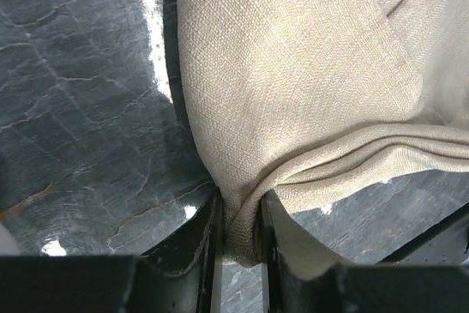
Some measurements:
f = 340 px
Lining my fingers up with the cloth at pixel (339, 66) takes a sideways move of 2 in to the right.
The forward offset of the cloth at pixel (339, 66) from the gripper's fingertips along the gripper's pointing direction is 2 in.
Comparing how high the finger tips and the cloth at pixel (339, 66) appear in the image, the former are lower.
